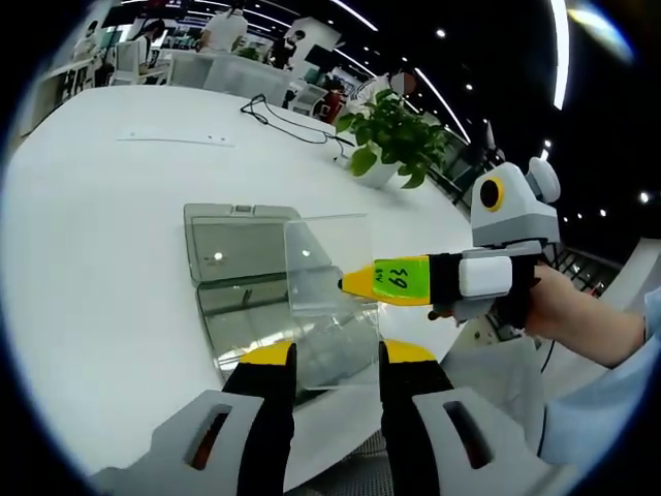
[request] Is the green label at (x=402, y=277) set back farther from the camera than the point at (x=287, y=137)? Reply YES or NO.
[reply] NO
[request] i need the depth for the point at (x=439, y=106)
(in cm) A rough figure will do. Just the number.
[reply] 397
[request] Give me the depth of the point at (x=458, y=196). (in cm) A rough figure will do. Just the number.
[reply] 183
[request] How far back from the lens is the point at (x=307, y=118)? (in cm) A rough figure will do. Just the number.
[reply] 99
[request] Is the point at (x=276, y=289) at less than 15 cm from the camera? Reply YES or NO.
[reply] NO
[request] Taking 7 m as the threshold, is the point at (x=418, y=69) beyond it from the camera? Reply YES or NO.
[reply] NO
